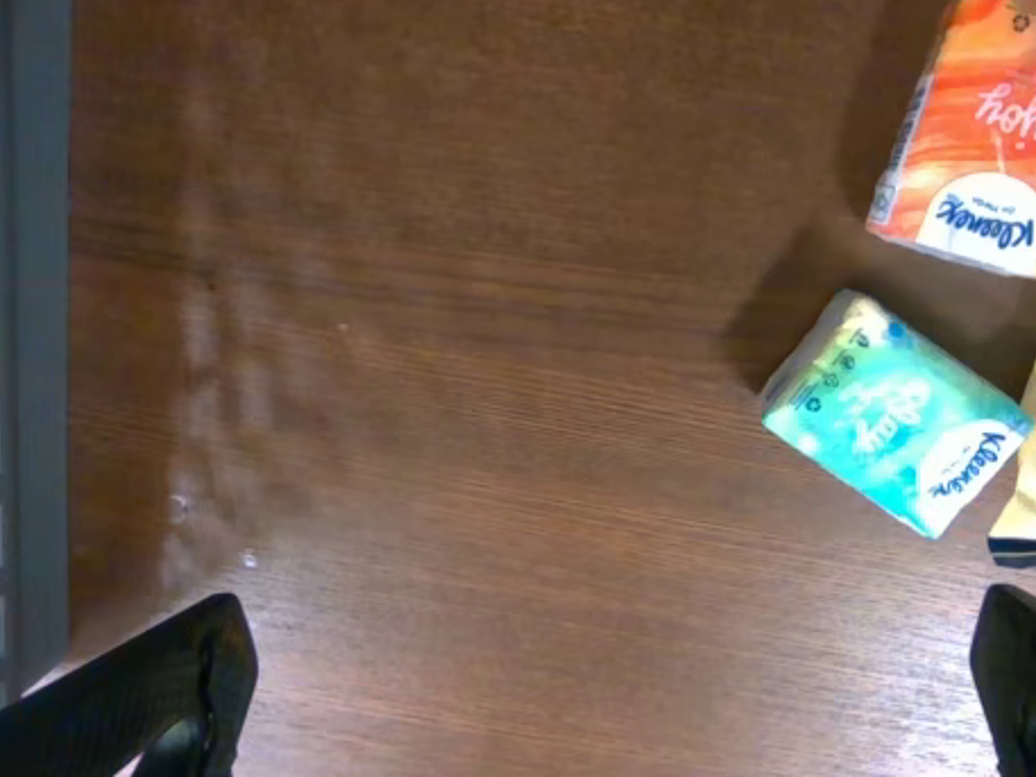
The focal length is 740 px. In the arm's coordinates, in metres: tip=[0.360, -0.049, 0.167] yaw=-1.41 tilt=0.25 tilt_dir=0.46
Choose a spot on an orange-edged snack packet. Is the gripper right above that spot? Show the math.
Orange-edged snack packet: at (1021, 84)
Spot straight below the gripper: (655, 359)
Gap right in the image ≈ 0.105 m
Gap up in the image ≈ 0.088 m
Image right, in the arm's axes = (cos(yaw), sin(yaw)) = (cos(-1.41), sin(-1.41)) = (0.160, -0.987)
Image up, in the arm's axes = (-sin(yaw), cos(yaw)) = (0.987, 0.160)
Move = gap right · image right + gap up · image up = 0.105 · (0.160, -0.987) + 0.088 · (0.987, 0.160) = (0.104, -0.090) m
Goal = tip + move = (0.360, -0.049) + (0.104, -0.090) = (0.464, -0.139) m
Length of the move = √(0.104² + (-0.090)²) = 0.138 m
Lined up (within 0.02 m)? 0.138 ≥ 0.02, so no
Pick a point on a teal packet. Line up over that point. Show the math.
Teal packet: at (876, 404)
Spot straight below the gripper: (655, 359)
Gap right in the image ≈ 0.072 m
Gap up in the image ≈ -0.008 m
Image right, in the arm's axes = (cos(yaw), sin(yaw)) = (cos(-1.41), sin(-1.41)) = (0.160, -0.987)
Image up, in the arm's axes = (-sin(yaw), cos(yaw)) = (0.987, 0.160)
Move = gap right · image right + gap up · image up = 0.072 · (0.160, -0.987) + (-0.008) · (0.987, 0.160) = (0.004, -0.072) m
Goal = tip + move = (0.360, -0.049) + (0.004, -0.072) = (0.364, -0.121) m
Length of the move = √(0.004² + (-0.072)²) = 0.072 m
Lined up before the move (within 0.02 m)? 0.072 ≥ 0.02, so no
